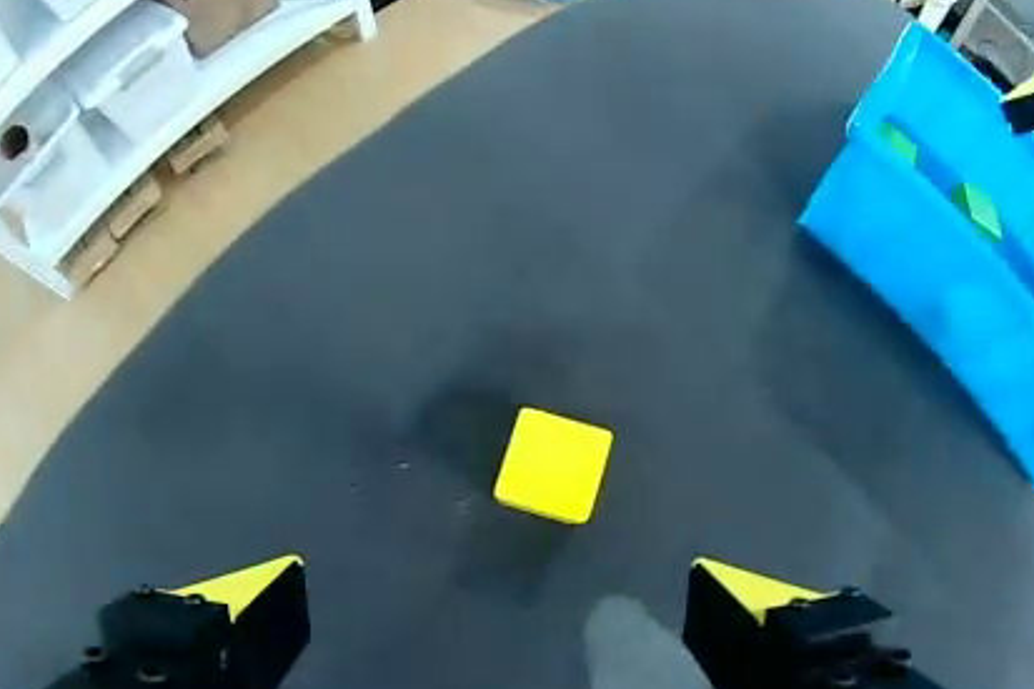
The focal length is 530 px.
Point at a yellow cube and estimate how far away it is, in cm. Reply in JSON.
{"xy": [557, 457], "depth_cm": 16.2}
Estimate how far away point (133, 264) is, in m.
1.065
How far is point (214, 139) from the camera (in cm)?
111.9
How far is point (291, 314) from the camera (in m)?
0.212
